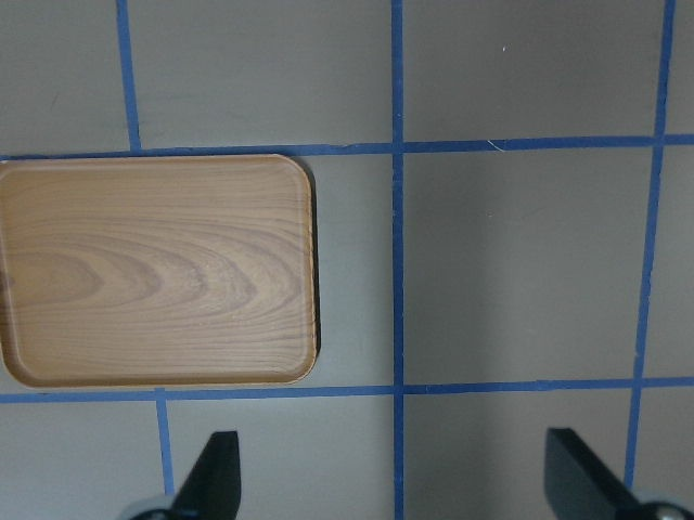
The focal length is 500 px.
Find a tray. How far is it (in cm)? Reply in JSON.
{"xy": [155, 271], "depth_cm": 48.7}
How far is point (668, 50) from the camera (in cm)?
45.1
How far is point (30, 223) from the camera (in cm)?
47.7
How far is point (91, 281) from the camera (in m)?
0.488
